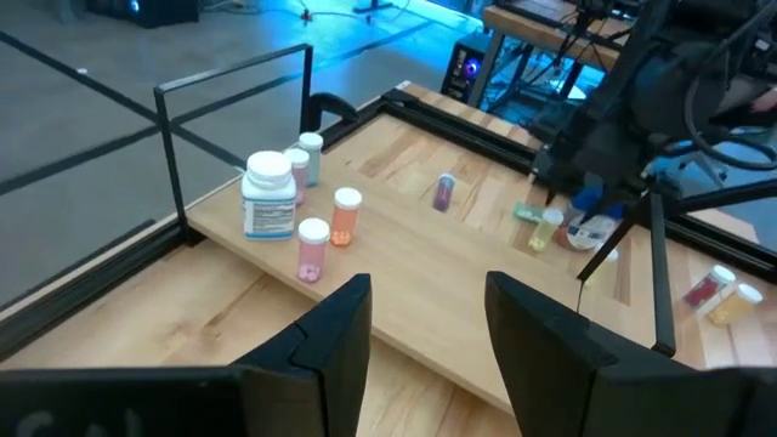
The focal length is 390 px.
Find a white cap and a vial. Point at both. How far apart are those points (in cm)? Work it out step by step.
White cap: pixel (313, 228), depth ≈ 33.8 cm
Vial: pixel (346, 194), depth ≈ 38.3 cm
Gap across the image ≈ 4.0 cm
Depth gap = 38.3 - 33.8 = 4.5 cm
Straight-line distance = √(gap across the image² + depth gap²) = √(4.0² + 4.5²) = 6.0 cm
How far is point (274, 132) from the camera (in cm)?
218.9
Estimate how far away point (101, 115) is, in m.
1.973
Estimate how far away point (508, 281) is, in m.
0.098
